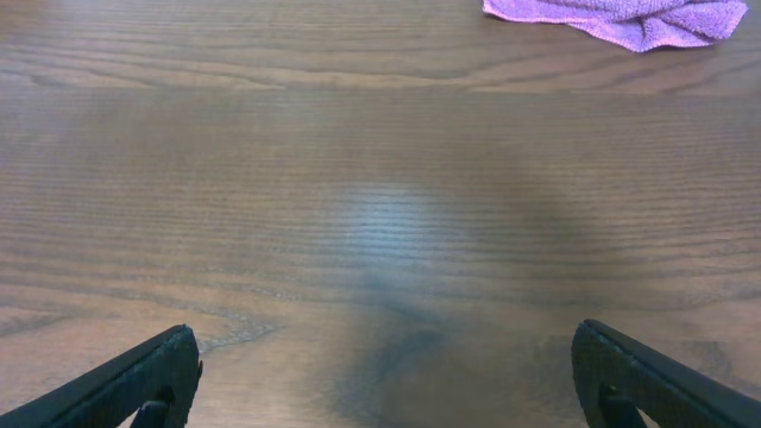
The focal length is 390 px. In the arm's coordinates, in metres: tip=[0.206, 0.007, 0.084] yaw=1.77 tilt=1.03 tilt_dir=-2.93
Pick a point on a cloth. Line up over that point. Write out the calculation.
Cloth: at (640, 24)
Going straight down, the gripper lands at: (381, 408)
Gap right in the picture ≈ 0.213 m
Gap up in the picture ≈ 0.285 m
Picture right, in the arm's axes = (cos(yaw), sin(yaw)) = (cos(1.77), sin(1.77)) = (-0.198, 0.980)
Picture up, in the arm's axes = (-sin(yaw), cos(yaw)) = (-0.980, -0.198)
Move = gap right × picture right + gap up × picture up = 0.213 × (-0.198, 0.980) + 0.285 × (-0.980, -0.198) = (-0.321, 0.152) m
Target = tip + move = (0.206, 0.007) + (-0.321, 0.152) = (-0.115, 0.159) m
Length of the move = √((-0.321)² + 0.152²) = 0.355 m
Lined up before moving (within 0.02 m)? 0.355 ≥ 0.02, so no
